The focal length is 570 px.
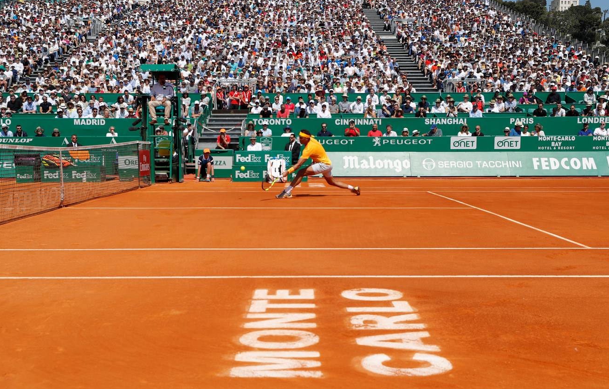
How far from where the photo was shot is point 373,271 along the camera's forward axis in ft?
24.7

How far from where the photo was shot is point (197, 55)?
112ft

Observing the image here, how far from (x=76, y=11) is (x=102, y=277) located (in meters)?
41.8

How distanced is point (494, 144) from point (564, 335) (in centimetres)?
2011

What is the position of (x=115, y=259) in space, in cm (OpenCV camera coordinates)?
(-275, 94, 826)

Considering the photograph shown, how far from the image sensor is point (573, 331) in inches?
207

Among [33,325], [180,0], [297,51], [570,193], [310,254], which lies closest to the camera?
[33,325]

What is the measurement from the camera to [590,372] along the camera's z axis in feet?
14.1

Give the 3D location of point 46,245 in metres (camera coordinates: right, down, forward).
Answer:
(-4.22, 0.83, 9.31)

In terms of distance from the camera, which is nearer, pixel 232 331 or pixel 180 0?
pixel 232 331

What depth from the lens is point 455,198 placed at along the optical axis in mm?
16180

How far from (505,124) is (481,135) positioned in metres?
1.92

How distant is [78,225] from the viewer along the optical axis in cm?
1129

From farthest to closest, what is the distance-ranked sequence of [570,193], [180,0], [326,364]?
[180,0] → [570,193] → [326,364]

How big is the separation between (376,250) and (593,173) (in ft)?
60.5

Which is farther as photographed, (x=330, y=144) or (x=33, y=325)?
(x=330, y=144)

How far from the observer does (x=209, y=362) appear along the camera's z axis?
451cm

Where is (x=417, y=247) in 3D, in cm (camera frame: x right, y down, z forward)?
(183, 85, 915)

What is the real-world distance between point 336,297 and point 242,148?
58.6 ft

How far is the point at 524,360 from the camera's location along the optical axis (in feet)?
15.0

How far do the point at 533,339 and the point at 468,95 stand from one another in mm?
23485

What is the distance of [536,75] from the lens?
29692 mm

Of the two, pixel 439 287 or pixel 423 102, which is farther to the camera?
pixel 423 102
